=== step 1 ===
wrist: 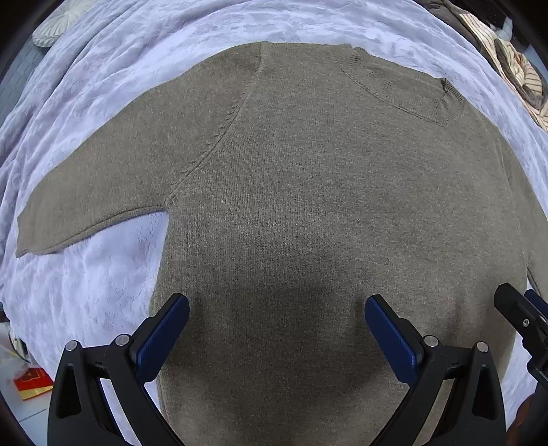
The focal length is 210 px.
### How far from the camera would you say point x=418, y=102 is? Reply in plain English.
Point x=418, y=102 lies at roughly 16.0 centimetres from the camera.

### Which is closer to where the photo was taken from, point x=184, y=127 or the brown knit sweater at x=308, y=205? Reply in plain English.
Checking point x=184, y=127 against the brown knit sweater at x=308, y=205, the one with less depth is the brown knit sweater at x=308, y=205.

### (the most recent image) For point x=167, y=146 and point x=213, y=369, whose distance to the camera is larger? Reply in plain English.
Depth comparison of point x=167, y=146 and point x=213, y=369: the farther is point x=167, y=146.

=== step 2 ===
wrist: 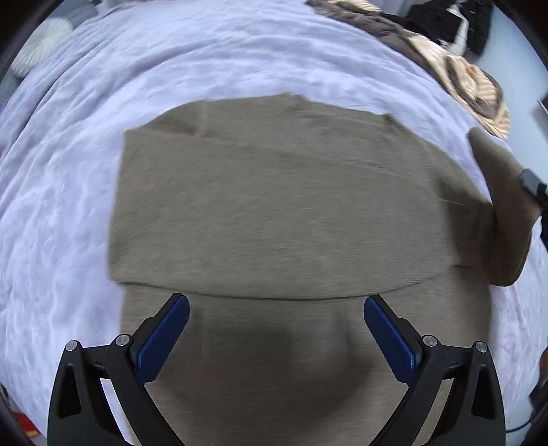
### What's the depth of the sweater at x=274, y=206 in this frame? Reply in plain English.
The distance from the camera to the sweater at x=274, y=206 is 17.5 centimetres.

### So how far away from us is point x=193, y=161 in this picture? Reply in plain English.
Relative to the camera, point x=193, y=161 sits at a depth of 17.9 centimetres.

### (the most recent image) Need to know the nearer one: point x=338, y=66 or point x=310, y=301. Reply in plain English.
Of point x=338, y=66 and point x=310, y=301, the one in front from the camera's view is point x=310, y=301.

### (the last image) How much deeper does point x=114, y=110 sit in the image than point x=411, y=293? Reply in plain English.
Depth-wise, point x=114, y=110 exceeds point x=411, y=293 by 3.5 centimetres.

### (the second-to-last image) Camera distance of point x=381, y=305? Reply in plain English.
The depth at point x=381, y=305 is 10.0 centimetres.

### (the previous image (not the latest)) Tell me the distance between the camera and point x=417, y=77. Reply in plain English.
The camera is separated from point x=417, y=77 by 15.8 centimetres.

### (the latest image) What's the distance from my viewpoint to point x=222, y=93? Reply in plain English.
The distance between the camera and point x=222, y=93 comes out to 20.0 centimetres.

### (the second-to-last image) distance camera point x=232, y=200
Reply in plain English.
The distance from the camera to point x=232, y=200 is 15.5 centimetres.

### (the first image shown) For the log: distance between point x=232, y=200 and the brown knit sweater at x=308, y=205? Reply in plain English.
The estimated distance from the brown knit sweater at x=308, y=205 to point x=232, y=200 is 5.6 centimetres.

